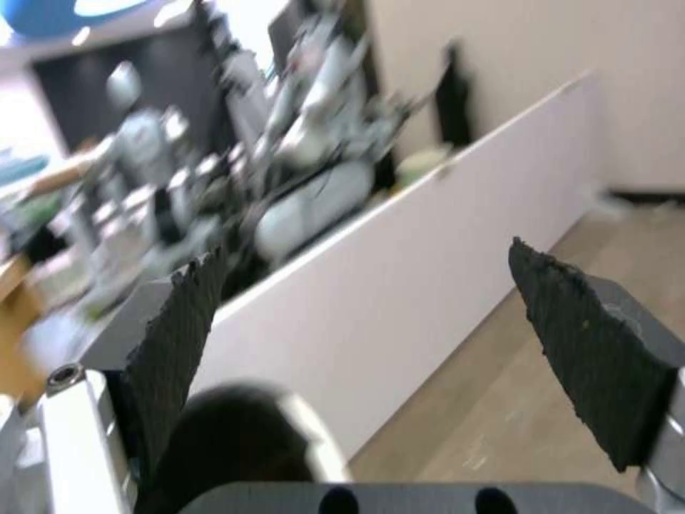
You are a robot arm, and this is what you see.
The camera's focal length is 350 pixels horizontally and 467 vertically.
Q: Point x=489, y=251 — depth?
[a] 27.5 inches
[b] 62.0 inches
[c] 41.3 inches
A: c
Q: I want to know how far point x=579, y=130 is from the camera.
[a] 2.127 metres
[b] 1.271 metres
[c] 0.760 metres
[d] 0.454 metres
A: b
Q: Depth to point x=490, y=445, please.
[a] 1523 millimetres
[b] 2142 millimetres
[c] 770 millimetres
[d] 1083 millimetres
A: c
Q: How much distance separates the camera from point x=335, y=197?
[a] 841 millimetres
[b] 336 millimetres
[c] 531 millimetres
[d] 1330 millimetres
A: d
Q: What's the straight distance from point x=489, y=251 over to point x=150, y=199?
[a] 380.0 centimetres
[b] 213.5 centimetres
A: b
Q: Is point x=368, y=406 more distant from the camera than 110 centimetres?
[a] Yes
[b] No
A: b
